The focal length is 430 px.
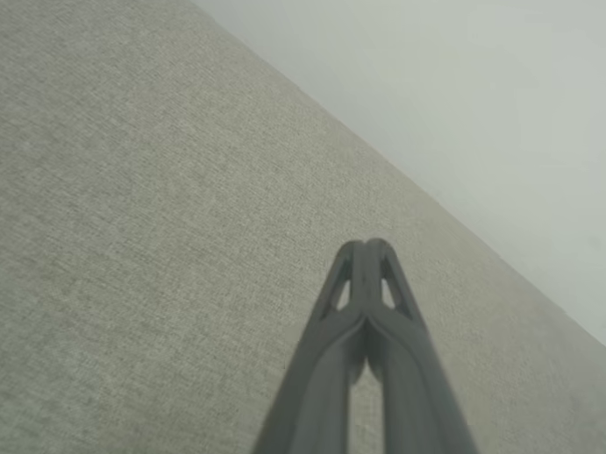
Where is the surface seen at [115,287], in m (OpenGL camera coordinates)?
(-0.077, -0.024, -0.195)

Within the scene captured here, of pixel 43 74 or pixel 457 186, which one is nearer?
pixel 43 74

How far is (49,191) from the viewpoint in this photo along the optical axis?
20.4cm

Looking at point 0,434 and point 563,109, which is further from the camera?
point 563,109

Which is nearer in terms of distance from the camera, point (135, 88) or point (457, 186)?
point (135, 88)

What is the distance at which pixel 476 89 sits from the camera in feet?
1.861

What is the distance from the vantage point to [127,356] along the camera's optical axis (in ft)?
0.594

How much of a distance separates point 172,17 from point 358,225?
223 mm

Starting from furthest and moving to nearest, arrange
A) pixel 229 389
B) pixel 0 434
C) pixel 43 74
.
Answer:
pixel 43 74 > pixel 229 389 > pixel 0 434

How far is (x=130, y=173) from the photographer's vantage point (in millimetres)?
235

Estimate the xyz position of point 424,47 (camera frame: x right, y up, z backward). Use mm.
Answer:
(159, 239, -551)

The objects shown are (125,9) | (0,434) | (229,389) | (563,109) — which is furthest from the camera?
(563,109)

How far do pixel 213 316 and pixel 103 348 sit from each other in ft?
0.155

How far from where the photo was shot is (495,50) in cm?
53.1

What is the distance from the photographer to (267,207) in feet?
0.914

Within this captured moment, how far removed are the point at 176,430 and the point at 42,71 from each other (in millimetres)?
192

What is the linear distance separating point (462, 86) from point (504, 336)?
0.362 m

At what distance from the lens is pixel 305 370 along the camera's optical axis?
68 mm

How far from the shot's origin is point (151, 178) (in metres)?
0.240

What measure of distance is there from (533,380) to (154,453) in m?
0.310

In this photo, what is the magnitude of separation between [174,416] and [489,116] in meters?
0.564

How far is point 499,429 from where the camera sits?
0.279 meters

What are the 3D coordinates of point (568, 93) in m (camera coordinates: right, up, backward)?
(0.362, 0.186, -0.539)
